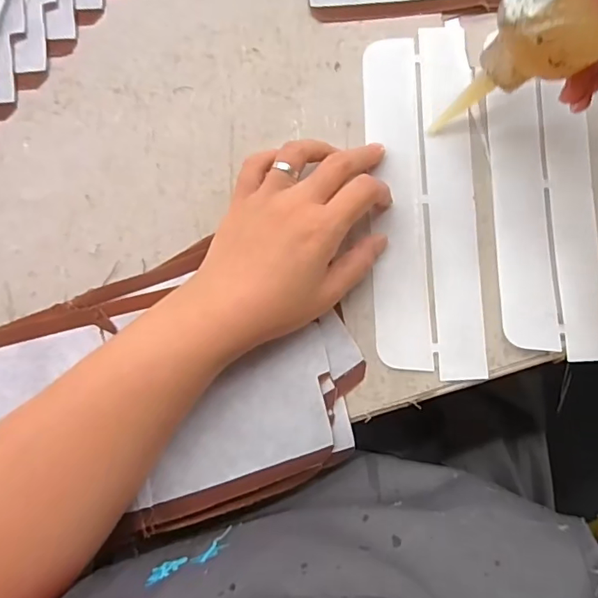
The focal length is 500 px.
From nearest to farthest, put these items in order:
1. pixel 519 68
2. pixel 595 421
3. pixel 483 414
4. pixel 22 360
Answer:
1. pixel 519 68
2. pixel 22 360
3. pixel 483 414
4. pixel 595 421

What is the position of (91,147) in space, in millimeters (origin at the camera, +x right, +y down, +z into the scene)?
(-125, -94, 323)

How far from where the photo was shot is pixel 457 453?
0.471 metres

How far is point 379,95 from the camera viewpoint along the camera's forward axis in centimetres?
31.7

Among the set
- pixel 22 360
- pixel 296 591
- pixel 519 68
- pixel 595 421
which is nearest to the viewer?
pixel 296 591

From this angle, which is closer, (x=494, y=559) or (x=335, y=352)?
(x=494, y=559)

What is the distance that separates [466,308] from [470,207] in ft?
0.215

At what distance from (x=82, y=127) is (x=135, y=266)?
0.093 meters

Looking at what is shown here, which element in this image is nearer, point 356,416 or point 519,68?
point 519,68

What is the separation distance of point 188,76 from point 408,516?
0.286m

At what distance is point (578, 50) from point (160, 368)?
0.870 ft

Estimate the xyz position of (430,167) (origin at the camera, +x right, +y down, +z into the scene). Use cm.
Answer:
(8.8, -8.7, 31.5)

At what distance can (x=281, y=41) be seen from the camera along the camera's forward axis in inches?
12.65

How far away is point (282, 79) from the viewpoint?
0.321m

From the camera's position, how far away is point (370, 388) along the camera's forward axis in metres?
0.306

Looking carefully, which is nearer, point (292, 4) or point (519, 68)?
point (519, 68)

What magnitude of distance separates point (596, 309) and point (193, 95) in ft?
0.956

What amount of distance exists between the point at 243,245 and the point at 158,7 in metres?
0.177

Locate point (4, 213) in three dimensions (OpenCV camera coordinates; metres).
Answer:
(-0.174, -0.053, 0.323)

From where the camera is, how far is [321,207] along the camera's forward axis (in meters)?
0.271

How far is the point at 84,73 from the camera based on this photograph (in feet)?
1.066

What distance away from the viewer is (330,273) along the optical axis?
0.288 meters

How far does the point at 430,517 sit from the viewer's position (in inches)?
9.14
